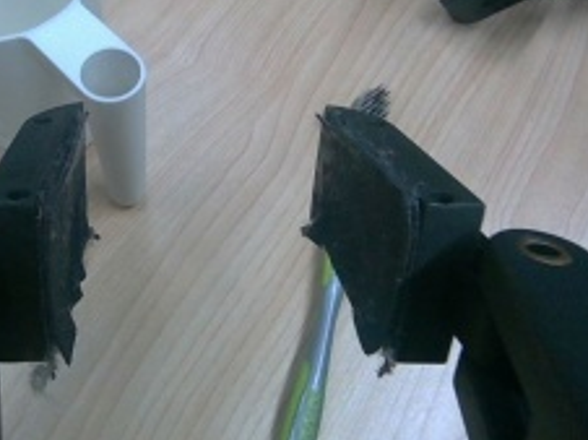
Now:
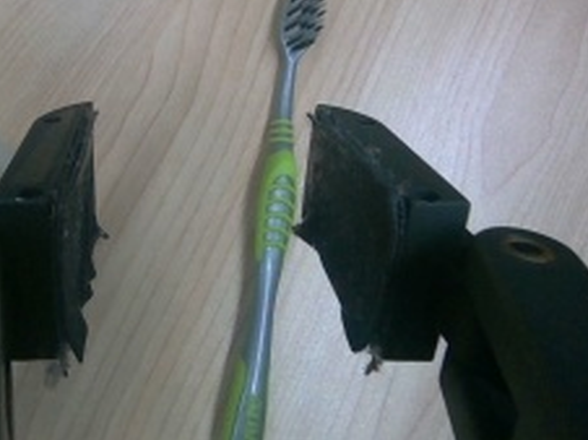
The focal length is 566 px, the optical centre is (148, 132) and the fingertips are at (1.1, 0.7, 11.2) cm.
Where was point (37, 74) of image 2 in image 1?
[164, 130]
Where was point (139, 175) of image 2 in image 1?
[233, 213]
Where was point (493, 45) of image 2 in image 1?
[519, 161]
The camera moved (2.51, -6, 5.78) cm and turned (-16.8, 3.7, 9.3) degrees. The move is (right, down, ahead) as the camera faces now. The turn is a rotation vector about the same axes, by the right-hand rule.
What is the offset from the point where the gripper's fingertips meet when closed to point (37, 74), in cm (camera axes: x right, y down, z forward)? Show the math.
Match in image 1: (164, 130)
Lens distortion: small
Corrected for the turn = (164, 130) rotated by (16.8, -3.7, -9.3) degrees = (113, -40)
Shift in y = -40 - 74 = -114 px
Pixels from centre = -40 - 132 = -172 px
Depth = (focal length × move down - pixels from centre × move ahead) / shift = (566 × (-6) - (-172) × 5.78) / (-114) = (-3396 - (-994.16)) / (-114) = -2401.84 / (-114) = 21.1 cm
Right of the camera = (x - centre x) × depth / focal length = (37 - 148) × 21.1 / 566 = -4.1 cm
Down from the camera = (y - centre y) × depth / focal length = (74 - 132) × 21.1 / 566 = -2.2 cm
Offset = (right, down, depth) - fingertips = (-4.1, -2.2, 21.1) - (1.1, 0.7, 11.2) = (-5.2, -2.9, 9.9) cm
Between the fingers? no
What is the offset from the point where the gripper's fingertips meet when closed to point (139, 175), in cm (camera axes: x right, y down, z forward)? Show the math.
Match in image 1: (233, 213)
Lens distortion: small
Corrected for the turn = (233, 213) rotated by (16.8, -3.7, -9.3) degrees = (195, 35)
Shift in y = 35 - 175 = -140 px
Pixels from centre = 35 - 132 = -97 px
Depth = (focal length × move down - pixels from centre × move ahead) / shift = (566 × (-6) - (-97) × 5.78) / (-140) = (-3396 - (-560.66)) / (-140) = -2835.34 / (-140) = 20.3 cm
Right of the camera = (x - centre x) × depth / focal length = (139 - 148) × 20.3 / 566 = -0.3 cm
Down from the camera = (y - centre y) × depth / focal length = (175 - 132) × 20.3 / 566 = 1.5 cm
Offset = (right, down, depth) - fingertips = (-0.3, 1.5, 20.3) - (1.1, 0.7, 11.2) = (-1.4, 0.8, 9.1) cm
Between the fingers? no
